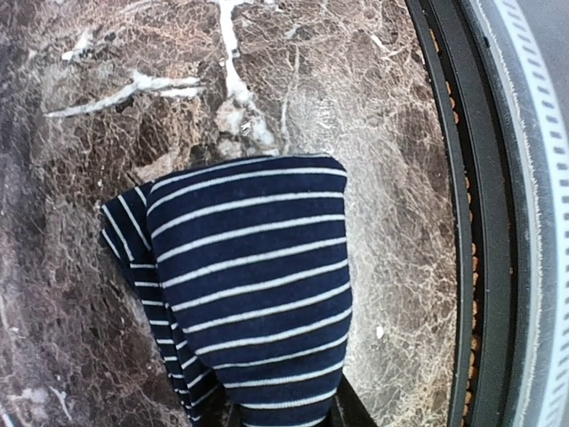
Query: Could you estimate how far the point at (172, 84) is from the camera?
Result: 0.111 meters, roughly.
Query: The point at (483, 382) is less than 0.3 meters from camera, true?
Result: yes
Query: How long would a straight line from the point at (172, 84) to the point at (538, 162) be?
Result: My estimate is 0.200 meters.
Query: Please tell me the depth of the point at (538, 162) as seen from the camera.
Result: Close to 0.133 meters.
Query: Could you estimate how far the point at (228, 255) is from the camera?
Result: About 0.068 meters.
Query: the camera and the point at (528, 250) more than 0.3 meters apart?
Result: no
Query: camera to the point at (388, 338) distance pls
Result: Estimated at 0.113 meters.
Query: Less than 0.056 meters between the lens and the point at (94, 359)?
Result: no
